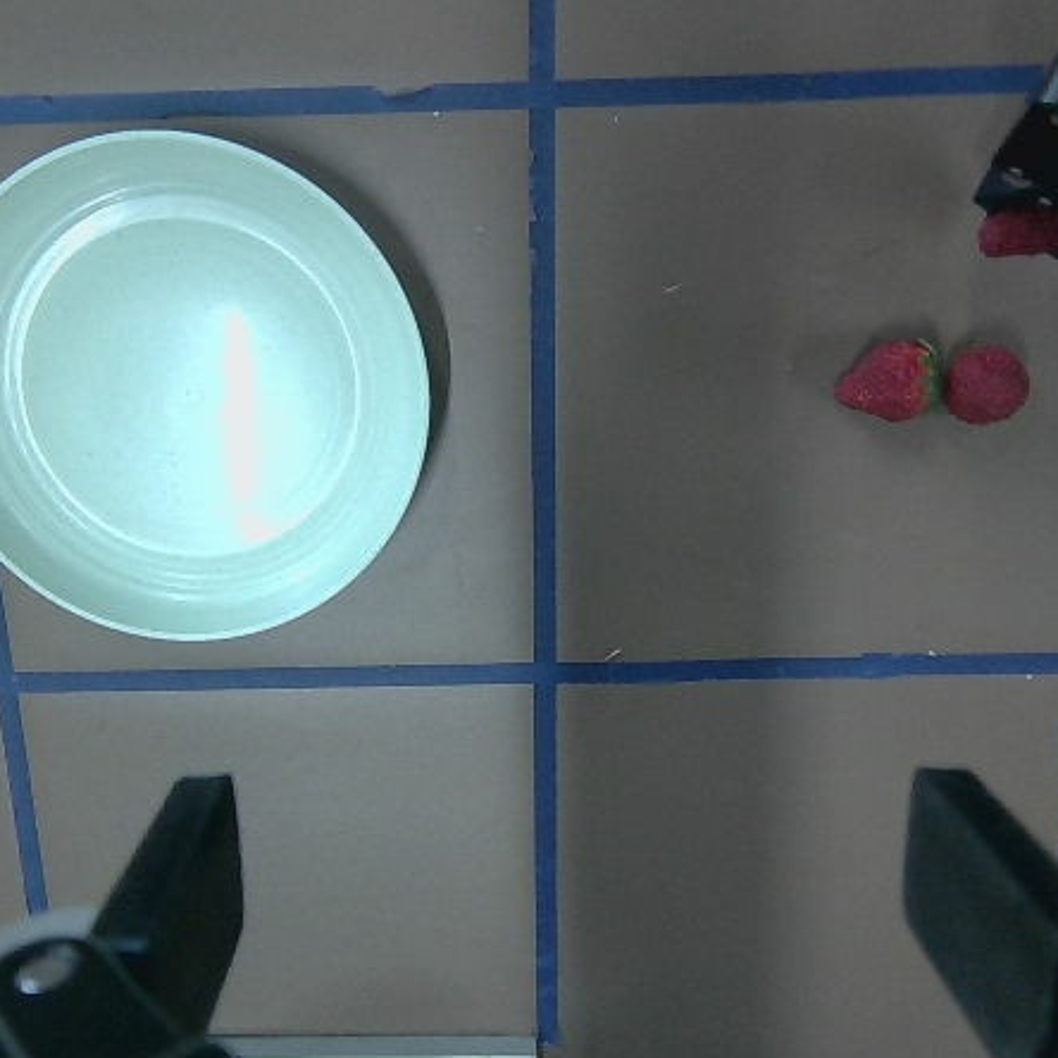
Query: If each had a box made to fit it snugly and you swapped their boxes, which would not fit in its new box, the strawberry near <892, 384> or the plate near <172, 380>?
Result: the plate
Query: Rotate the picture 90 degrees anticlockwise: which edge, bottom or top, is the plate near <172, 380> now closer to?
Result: bottom
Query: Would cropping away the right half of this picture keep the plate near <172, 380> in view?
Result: yes
